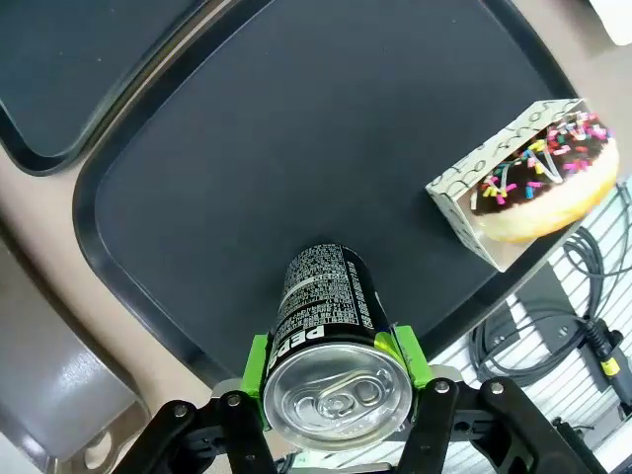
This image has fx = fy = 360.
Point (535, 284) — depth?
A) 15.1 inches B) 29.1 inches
A) 15.1 inches
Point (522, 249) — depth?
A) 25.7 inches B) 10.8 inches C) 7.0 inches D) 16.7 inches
C) 7.0 inches
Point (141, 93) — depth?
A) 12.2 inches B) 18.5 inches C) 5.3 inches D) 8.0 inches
D) 8.0 inches
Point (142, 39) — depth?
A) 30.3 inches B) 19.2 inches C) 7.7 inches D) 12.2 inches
C) 7.7 inches
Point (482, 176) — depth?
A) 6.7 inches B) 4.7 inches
A) 6.7 inches
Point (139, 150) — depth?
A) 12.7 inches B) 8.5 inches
B) 8.5 inches
